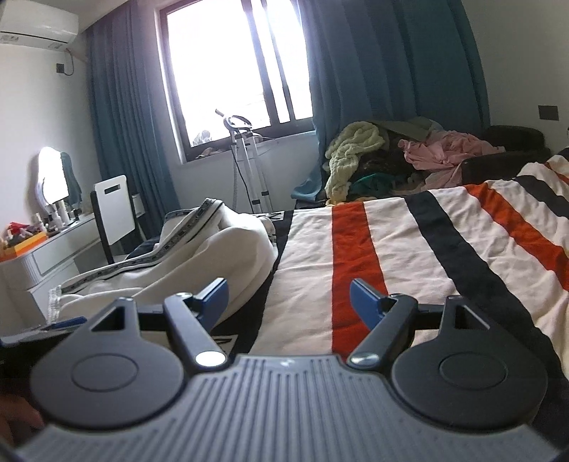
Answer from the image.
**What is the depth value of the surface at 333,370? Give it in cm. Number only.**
5

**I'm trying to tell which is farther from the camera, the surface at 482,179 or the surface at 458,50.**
surface at 458,50

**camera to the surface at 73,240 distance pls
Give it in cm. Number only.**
112

